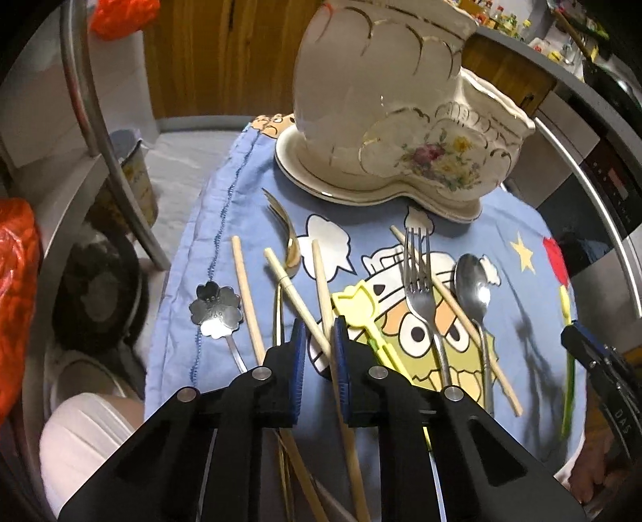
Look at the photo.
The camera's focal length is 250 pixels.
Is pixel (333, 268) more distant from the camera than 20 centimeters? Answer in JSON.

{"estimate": false}

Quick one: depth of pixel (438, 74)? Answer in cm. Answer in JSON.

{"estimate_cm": 8}

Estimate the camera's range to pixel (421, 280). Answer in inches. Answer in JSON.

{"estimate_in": 6}

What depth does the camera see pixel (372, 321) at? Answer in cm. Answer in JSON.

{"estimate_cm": 14}

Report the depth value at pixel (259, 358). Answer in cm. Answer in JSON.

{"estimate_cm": 11}

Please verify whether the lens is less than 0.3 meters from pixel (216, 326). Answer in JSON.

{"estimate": true}

